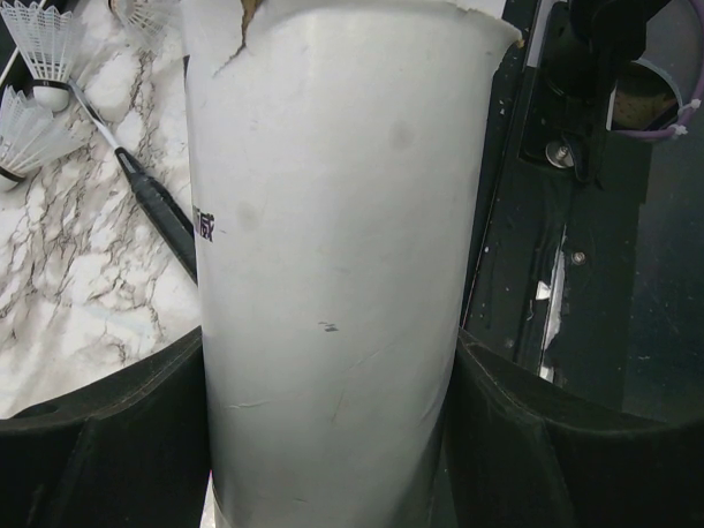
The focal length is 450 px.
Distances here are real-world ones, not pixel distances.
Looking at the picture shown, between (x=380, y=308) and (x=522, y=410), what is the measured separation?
2.9cm

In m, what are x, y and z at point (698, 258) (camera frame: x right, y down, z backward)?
(0.288, -0.004, -0.372)

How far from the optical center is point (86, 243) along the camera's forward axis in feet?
1.186

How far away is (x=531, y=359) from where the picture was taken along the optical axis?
33.9 centimetres

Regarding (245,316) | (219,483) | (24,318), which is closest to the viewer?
(245,316)

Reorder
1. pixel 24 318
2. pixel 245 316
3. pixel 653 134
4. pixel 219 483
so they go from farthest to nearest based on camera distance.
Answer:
pixel 653 134 > pixel 24 318 > pixel 219 483 > pixel 245 316

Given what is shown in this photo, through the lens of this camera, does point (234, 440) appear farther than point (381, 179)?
Yes

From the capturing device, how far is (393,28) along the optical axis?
0.224 feet

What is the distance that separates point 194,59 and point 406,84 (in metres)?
0.038

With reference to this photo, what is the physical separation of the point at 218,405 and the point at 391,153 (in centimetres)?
6.6

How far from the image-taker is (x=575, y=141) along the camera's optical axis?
40.2cm

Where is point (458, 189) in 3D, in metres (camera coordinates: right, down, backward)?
(0.020, -0.014, -0.085)

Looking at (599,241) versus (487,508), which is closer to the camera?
(487,508)

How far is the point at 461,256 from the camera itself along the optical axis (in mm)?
93

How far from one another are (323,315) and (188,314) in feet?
0.952

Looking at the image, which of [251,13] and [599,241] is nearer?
[251,13]

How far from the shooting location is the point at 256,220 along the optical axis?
7.9 cm

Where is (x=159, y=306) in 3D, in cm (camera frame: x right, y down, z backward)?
(-14.8, 3.2, -34.5)

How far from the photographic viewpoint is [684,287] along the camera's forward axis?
1.189 feet

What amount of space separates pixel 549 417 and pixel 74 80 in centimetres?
49.7

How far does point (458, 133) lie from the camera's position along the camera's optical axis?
0.262 ft

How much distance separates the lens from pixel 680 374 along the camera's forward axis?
0.337 m

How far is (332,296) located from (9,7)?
45.9cm
